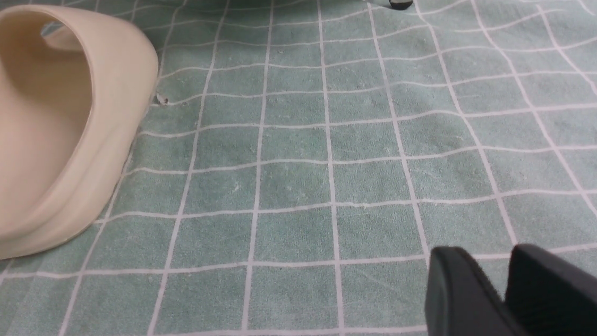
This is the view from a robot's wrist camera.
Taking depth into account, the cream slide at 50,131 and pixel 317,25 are 25 centimeters apart.
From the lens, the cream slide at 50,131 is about 36 centimeters away.
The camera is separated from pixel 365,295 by 25 centimeters.
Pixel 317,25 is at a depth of 46 centimeters.
